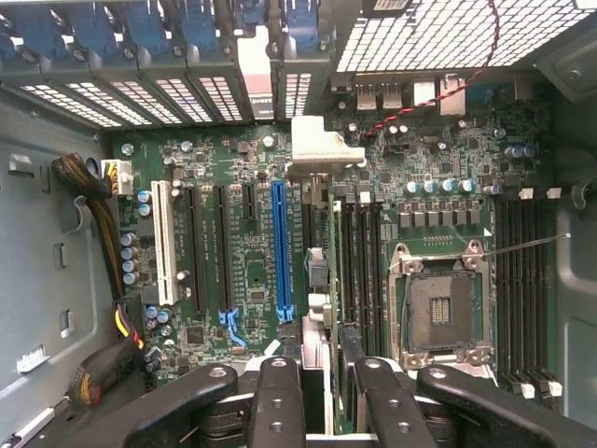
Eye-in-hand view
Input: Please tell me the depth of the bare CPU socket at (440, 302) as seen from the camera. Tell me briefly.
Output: It's about 273 mm away.
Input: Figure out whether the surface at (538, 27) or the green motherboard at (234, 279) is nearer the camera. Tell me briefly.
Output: Should be the surface at (538, 27).
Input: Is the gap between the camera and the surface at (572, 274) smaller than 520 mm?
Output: yes
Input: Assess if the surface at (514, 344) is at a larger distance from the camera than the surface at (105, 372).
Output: yes
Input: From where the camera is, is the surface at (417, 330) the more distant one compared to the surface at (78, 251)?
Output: yes
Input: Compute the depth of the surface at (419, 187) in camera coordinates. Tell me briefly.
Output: About 268 mm from the camera.
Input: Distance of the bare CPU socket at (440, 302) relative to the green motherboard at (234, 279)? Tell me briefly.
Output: 154 mm
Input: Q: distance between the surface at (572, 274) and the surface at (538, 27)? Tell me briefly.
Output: It comes to 178 mm.
